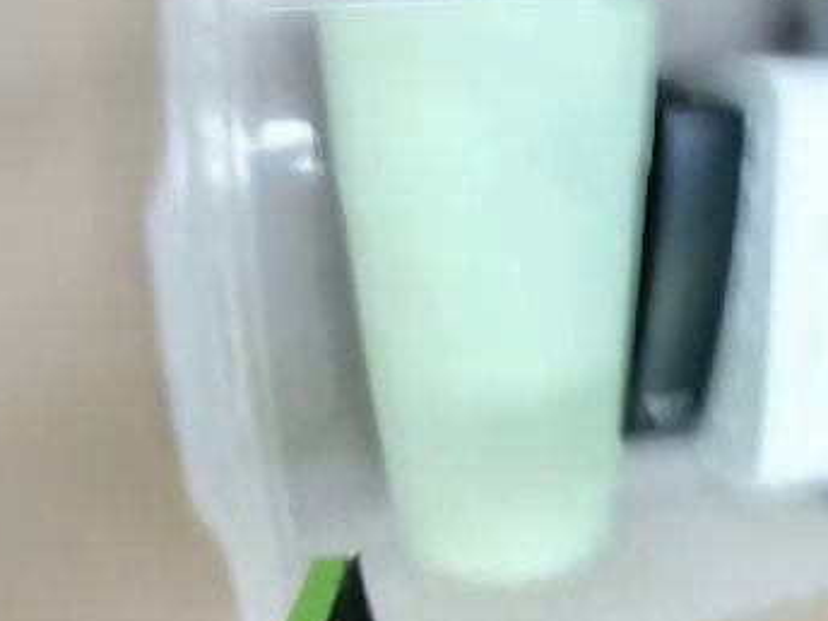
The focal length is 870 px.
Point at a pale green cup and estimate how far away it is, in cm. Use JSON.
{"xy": [487, 109], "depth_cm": 21.0}
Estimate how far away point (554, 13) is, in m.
0.208
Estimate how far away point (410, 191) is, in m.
0.216
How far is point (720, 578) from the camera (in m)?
0.271
